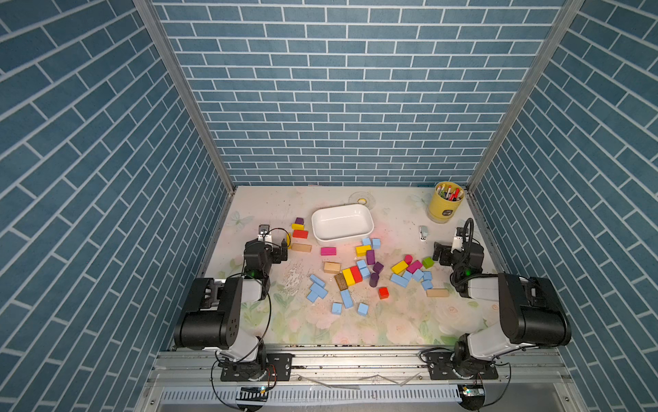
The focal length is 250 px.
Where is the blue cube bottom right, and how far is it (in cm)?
(363, 309), 84.1 cm
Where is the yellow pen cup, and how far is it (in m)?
(448, 196), 1.068 m
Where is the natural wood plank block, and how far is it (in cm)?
(432, 293), 90.2 cm
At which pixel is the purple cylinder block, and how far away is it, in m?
(373, 281), 0.918 m
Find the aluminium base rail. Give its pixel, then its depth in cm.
(326, 379), 74.3 cm
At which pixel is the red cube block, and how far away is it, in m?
(383, 292), 0.906 m
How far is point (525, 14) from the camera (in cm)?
74.3
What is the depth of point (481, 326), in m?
0.838
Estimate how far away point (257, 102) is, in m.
0.940
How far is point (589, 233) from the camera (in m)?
0.676
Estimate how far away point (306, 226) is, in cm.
108.1
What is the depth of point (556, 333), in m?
0.448
